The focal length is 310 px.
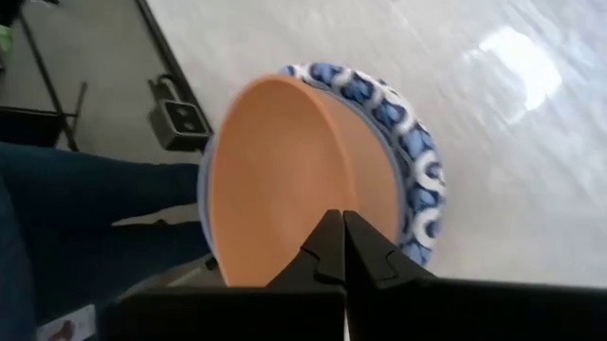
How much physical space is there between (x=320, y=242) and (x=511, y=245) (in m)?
0.220

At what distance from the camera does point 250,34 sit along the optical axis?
0.324m

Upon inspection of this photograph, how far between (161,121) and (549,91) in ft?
1.091

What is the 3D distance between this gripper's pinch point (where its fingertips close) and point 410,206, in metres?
0.108

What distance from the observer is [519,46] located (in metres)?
0.221

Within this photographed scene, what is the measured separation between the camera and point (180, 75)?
1.220ft

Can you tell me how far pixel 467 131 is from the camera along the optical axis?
240mm

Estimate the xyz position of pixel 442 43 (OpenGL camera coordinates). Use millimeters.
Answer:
(110, 103, -243)

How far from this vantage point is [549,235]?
0.221 m

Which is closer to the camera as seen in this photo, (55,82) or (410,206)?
(410,206)

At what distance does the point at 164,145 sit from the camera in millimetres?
307

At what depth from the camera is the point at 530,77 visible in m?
0.219

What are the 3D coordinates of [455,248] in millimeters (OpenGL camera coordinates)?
(124, -63, -249)

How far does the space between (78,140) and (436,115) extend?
7.449 feet

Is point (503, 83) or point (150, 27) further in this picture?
point (150, 27)

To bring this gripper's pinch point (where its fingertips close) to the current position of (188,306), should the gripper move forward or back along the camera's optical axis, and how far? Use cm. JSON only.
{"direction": "back", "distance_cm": 7.5}

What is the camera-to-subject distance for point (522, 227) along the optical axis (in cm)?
22.8

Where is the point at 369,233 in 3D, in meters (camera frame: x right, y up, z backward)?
(0.018, -0.017, -0.084)

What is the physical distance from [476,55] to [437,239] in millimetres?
149

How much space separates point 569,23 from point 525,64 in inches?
1.33

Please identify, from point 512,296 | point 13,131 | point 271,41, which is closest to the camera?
point 512,296

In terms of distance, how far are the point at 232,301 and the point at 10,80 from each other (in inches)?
126.54

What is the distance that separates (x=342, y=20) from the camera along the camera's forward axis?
27.8cm

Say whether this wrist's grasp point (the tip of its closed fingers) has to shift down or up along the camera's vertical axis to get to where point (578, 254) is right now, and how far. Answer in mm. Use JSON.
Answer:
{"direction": "down", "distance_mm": 39}

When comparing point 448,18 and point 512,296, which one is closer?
point 512,296

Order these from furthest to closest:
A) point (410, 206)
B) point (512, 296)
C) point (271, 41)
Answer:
point (271, 41), point (410, 206), point (512, 296)

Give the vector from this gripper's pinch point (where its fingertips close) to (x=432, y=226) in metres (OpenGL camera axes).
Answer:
(0.071, -0.017, -0.086)
